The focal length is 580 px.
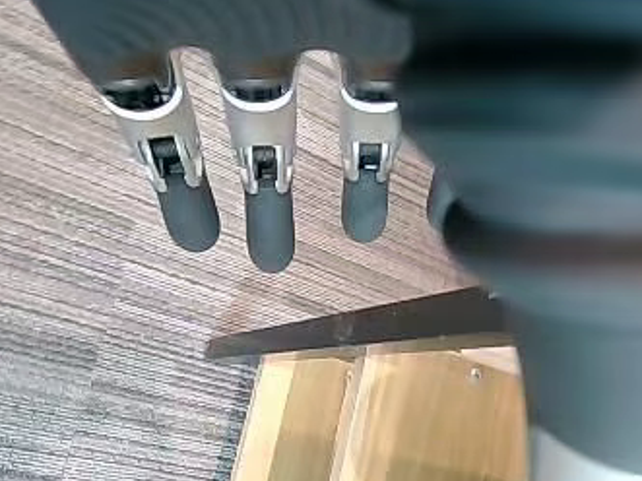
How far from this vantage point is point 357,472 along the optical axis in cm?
33.2

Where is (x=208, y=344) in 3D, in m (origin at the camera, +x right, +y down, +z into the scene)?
(-0.115, 0.105, 0.580)

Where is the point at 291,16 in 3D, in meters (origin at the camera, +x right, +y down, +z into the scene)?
(-0.004, -0.030, 0.085)

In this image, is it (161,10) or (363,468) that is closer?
(161,10)

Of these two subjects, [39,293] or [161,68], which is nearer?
[161,68]

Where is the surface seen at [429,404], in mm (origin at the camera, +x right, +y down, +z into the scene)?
(64, 96, 334)

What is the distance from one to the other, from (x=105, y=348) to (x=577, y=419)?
0.53 metres

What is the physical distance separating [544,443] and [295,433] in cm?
45.6

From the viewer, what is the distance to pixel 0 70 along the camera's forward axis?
0.54m

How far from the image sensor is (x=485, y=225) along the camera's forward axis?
0.205 ft

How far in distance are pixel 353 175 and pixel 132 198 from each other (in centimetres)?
43.8

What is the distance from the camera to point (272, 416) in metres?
0.49

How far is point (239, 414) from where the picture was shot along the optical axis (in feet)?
1.91

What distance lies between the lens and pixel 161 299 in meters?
0.57

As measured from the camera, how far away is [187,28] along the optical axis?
9.1cm

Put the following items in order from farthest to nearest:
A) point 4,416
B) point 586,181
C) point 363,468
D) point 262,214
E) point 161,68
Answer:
point 4,416 > point 363,468 > point 262,214 > point 161,68 > point 586,181

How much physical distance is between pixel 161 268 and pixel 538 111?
0.55 meters

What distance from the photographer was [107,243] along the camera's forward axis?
0.56 meters

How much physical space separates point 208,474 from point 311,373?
0.16 m

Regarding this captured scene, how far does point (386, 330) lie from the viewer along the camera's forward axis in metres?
0.31

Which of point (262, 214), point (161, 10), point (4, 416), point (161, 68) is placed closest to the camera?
point (161, 10)

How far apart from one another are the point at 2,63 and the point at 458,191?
0.58 m

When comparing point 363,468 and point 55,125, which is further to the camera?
point 55,125
